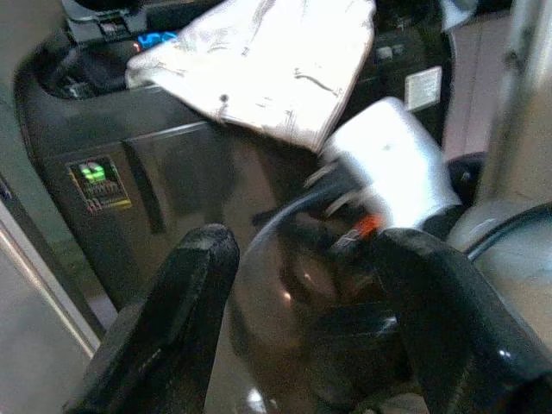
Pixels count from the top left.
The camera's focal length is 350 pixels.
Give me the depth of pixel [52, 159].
Approx. 35.4 cm.
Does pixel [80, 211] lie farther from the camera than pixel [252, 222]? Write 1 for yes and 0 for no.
0
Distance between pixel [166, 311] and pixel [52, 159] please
Approx. 36.4 cm.
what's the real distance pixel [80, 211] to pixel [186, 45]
Approx. 21.3 cm.
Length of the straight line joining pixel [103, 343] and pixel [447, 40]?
Approx. 51.5 cm.
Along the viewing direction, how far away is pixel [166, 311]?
Approx. 6.3 cm.
